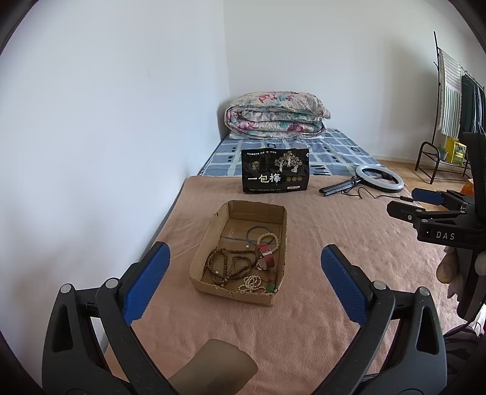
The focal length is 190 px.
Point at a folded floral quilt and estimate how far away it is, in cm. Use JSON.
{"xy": [275, 117], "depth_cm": 120.8}
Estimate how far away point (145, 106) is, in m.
0.441
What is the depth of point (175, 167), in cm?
65.0
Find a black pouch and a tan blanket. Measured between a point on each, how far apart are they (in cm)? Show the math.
Black pouch: pixel (275, 174), depth ≈ 63.0 cm
Tan blanket: pixel (303, 303), depth ≈ 30.8 cm
Gap across the image ≈ 27.9 cm
Depth gap = 63.0 - 30.8 = 32.2 cm
Total distance = √(gap across the image² + depth gap²) = √(27.9² + 32.2²) = 42.6 cm
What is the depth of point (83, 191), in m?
0.257
